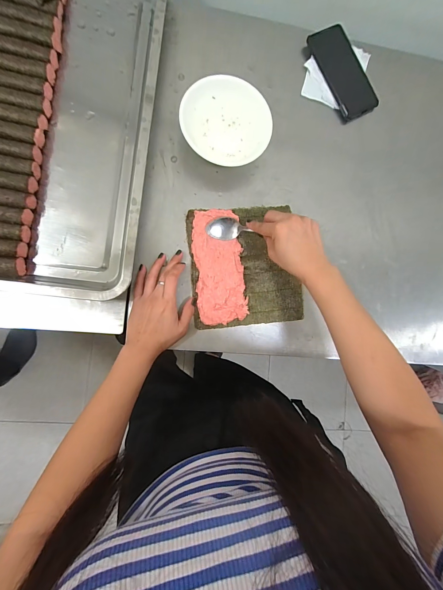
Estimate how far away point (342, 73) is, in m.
0.502
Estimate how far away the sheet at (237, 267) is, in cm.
45.9
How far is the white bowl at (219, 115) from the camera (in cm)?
45.6
